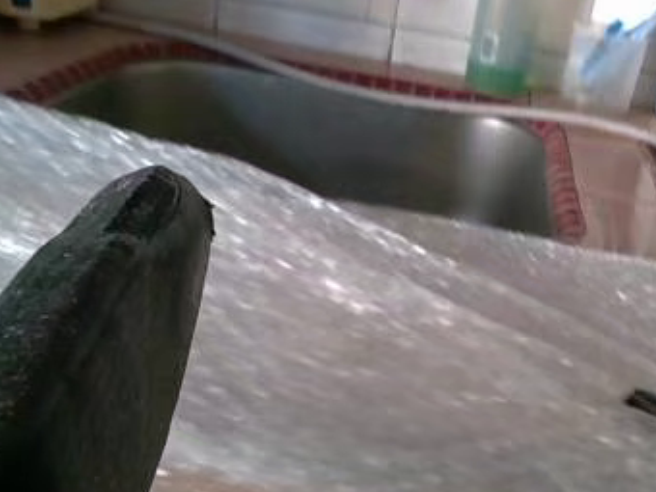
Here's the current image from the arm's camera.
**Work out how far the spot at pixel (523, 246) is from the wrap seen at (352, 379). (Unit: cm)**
14.4cm

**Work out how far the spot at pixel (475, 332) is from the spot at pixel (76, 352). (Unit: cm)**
28.0cm

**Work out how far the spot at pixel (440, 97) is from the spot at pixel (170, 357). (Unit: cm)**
67.1cm

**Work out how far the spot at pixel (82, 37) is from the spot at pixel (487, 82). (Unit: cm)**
38.9cm

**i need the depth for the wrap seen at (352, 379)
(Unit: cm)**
30.8cm

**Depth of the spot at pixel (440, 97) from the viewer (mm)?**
730mm

